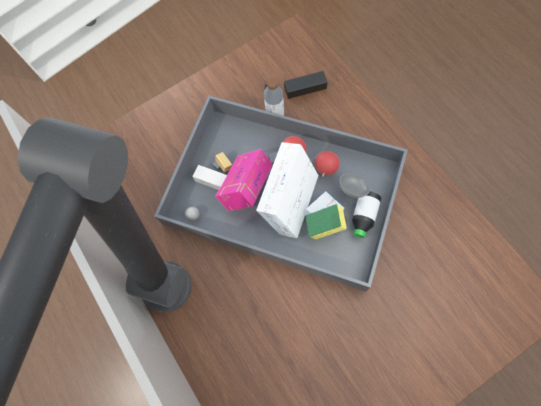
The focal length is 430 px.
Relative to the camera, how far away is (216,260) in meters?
1.206

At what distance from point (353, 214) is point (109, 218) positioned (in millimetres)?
709

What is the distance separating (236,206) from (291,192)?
158 mm

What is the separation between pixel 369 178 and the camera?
125.8 cm

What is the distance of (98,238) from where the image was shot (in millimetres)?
1147

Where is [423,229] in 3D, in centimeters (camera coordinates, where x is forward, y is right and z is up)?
(120.2, 42.4, -7.2)

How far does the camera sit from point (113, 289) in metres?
0.996

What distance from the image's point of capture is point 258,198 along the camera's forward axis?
4.127ft

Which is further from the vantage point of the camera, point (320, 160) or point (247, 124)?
point (247, 124)

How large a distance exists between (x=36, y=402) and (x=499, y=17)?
2.848 metres

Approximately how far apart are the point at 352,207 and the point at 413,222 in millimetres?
172

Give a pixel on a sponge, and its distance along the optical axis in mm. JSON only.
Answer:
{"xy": [325, 222], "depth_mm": 1112}

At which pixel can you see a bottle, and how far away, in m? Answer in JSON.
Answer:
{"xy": [274, 97], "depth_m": 1.219}

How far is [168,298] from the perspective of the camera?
1047mm

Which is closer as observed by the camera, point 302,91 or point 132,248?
point 132,248

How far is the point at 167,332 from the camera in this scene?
114.9cm

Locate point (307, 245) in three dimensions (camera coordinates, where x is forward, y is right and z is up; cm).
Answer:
(120.2, 10.2, -11.9)

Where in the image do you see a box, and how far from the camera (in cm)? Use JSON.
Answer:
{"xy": [244, 181], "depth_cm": 113.0}

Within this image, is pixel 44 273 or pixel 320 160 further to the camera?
pixel 320 160

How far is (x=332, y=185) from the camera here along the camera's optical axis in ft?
4.130
